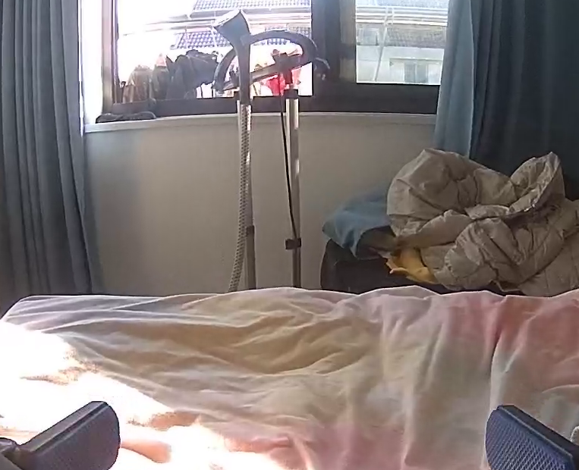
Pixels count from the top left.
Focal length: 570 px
Does pixel 86,50 lie farther from the camera than pixel 86,371?
A. Yes
B. No
Answer:
A
Straight-line distance, pixel 273,122 to pixel 17,422?
A. 72 centimeters
B. 149 centimeters
Answer:
B
Nearer to camera: pixel 273,122, or pixel 17,422?
A. pixel 17,422
B. pixel 273,122
Answer:
A
